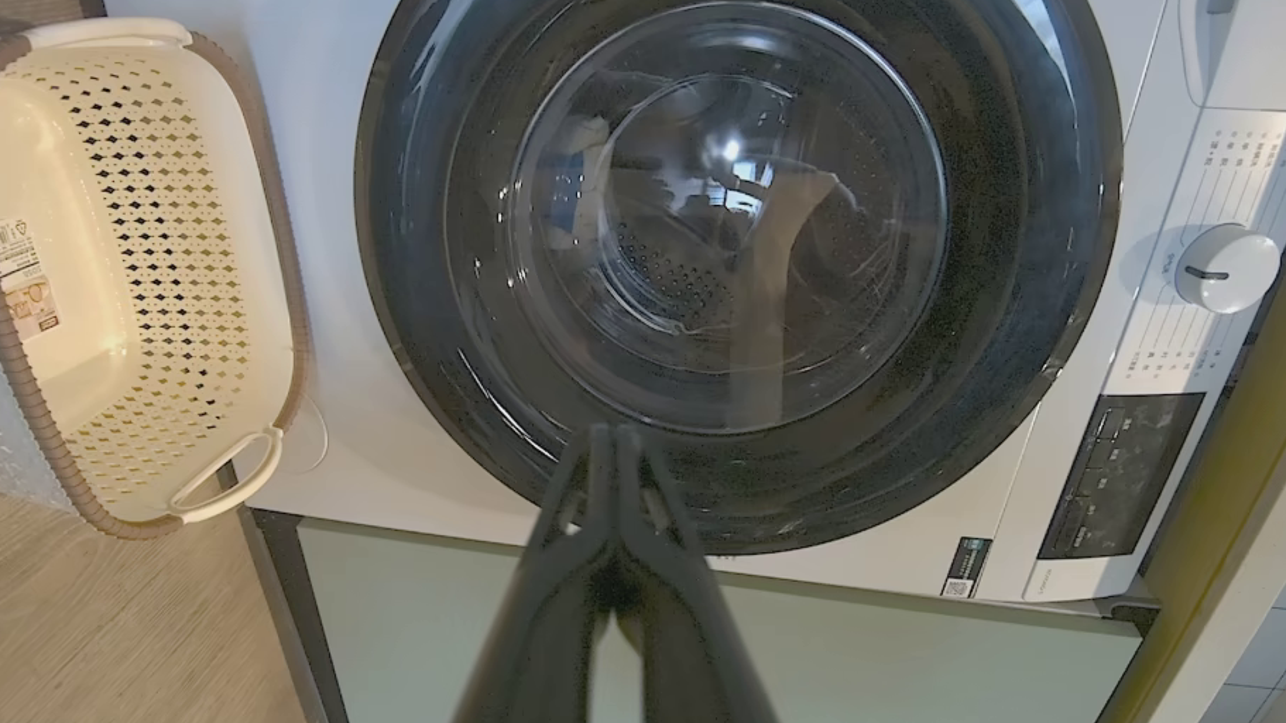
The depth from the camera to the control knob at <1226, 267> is 0.40 metres.
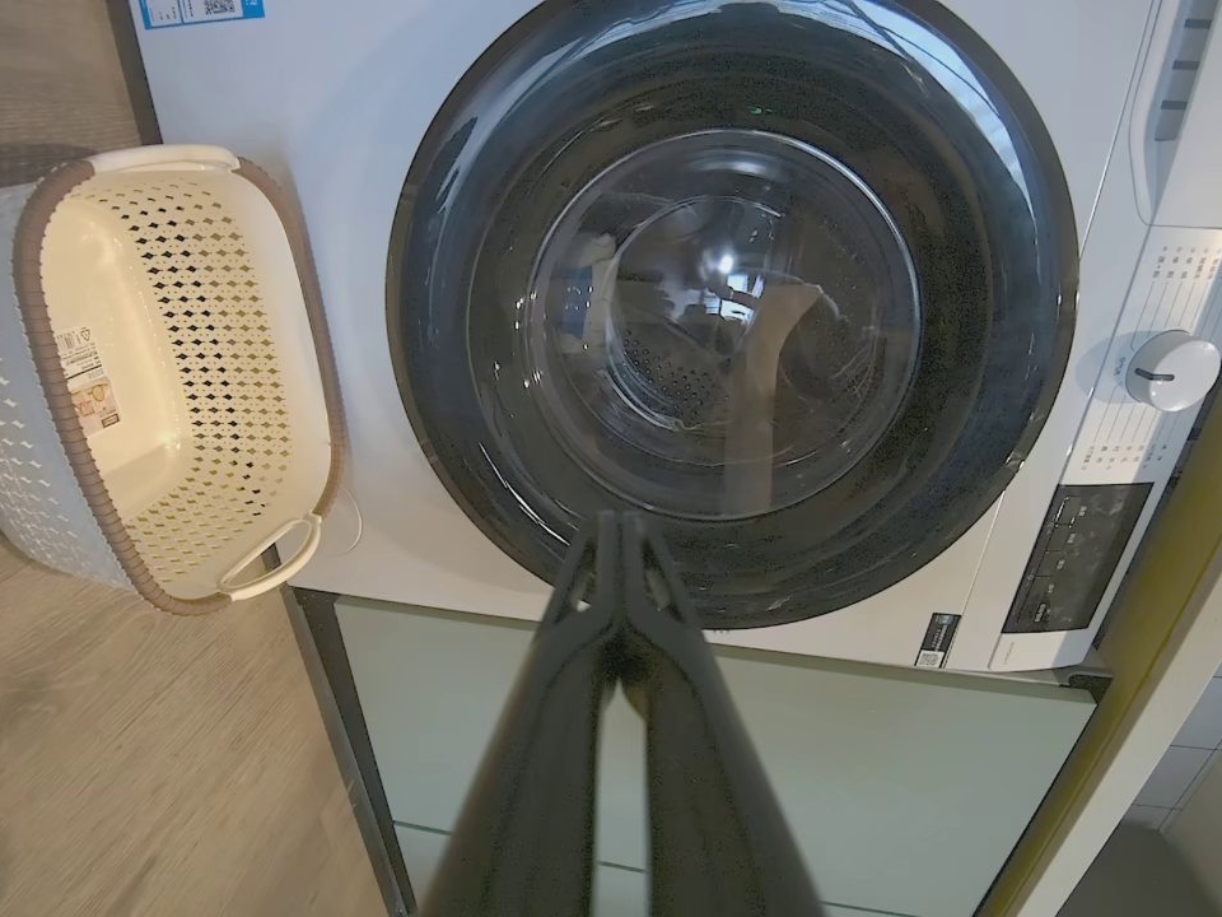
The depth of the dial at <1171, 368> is 0.40 metres.
